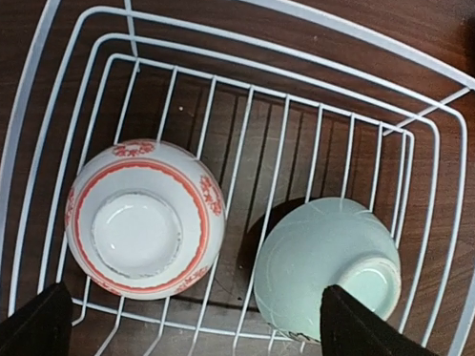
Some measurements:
Turn this picture through a full turn: is the white-red bowl located at x=144, y=219 then on the right or left of it?
[A] right
[B] left
=> B
Where would the green bowl located at x=326, y=266 land, top or bottom, once the image is given a quarter-turn clockwise?
[A] bottom
[B] top
=> A
